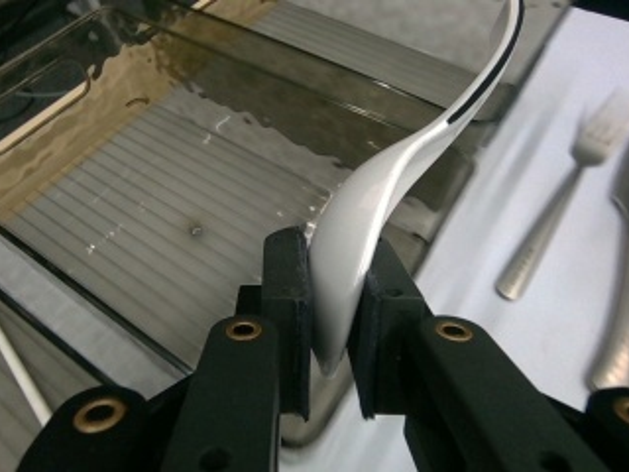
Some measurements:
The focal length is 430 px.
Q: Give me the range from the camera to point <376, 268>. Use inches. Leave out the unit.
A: 3.5
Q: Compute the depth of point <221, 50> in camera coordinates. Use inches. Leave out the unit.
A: 10.0
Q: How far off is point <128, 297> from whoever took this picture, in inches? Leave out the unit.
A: 9.5
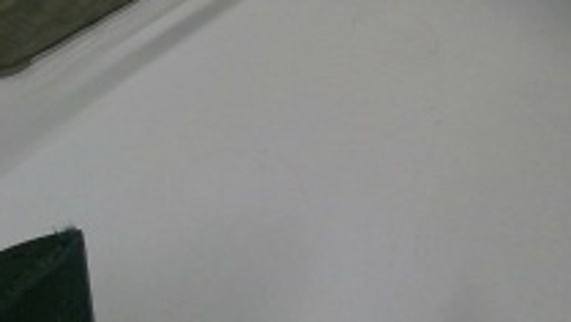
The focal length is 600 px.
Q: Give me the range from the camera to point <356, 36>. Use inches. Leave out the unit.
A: 10.5
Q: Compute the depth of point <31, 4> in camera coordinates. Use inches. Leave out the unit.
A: 8.4
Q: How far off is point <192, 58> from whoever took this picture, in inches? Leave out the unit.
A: 9.5
